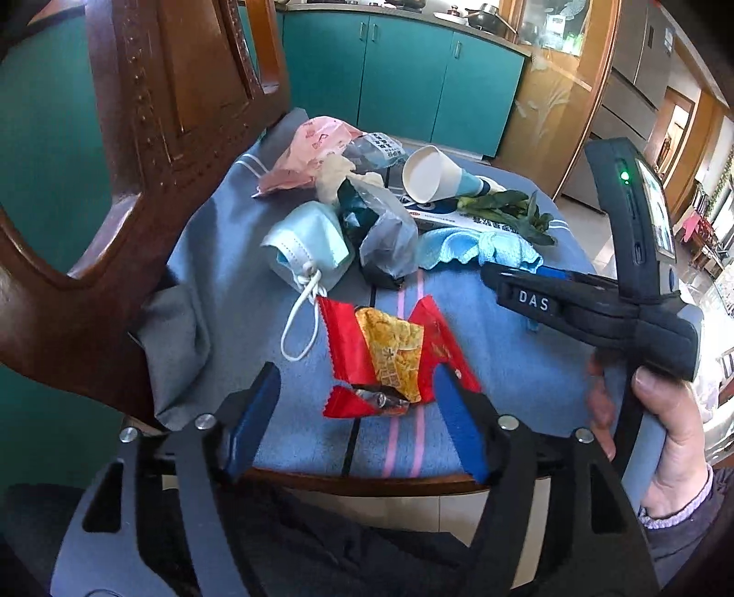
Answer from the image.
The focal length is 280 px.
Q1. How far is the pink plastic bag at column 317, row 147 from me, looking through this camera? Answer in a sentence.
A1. It's roughly 0.265 meters from the lens.

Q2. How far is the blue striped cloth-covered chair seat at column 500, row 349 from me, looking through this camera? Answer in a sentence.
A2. It's roughly 0.181 meters from the lens.

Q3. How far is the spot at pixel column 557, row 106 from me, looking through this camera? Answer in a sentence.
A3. It's roughly 0.806 meters from the lens.

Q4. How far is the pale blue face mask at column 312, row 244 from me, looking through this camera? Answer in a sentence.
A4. It's roughly 0.164 meters from the lens.

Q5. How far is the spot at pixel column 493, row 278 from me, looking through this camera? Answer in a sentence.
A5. It's roughly 0.197 meters from the lens.

